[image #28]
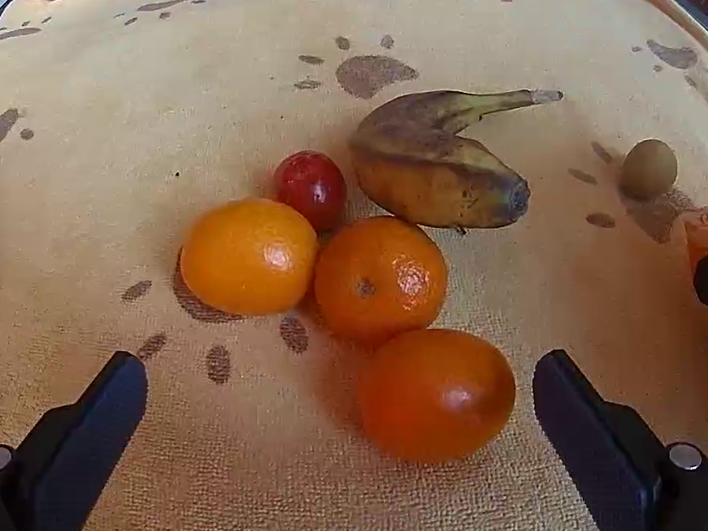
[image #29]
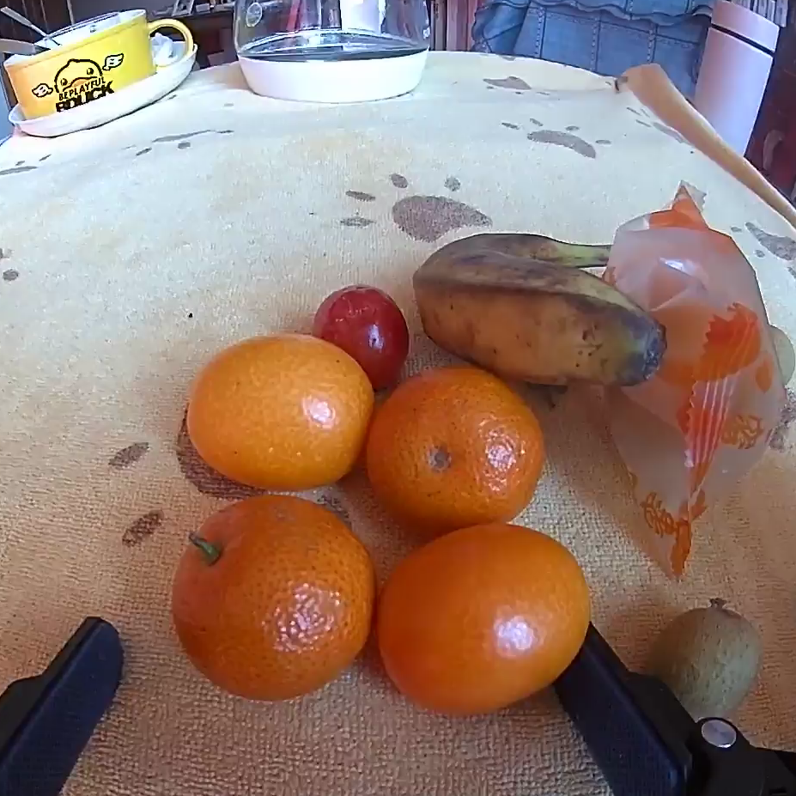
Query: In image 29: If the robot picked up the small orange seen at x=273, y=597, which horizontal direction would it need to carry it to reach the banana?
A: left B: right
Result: B
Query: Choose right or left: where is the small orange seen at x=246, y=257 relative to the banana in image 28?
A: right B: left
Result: B
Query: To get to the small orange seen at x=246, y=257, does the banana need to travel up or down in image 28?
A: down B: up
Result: A
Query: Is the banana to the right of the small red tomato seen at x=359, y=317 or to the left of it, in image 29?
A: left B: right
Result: B
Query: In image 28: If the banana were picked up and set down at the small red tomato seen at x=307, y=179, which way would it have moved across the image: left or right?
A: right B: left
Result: B
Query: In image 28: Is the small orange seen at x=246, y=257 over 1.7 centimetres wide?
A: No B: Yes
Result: B
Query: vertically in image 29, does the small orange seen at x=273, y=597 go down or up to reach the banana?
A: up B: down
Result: A
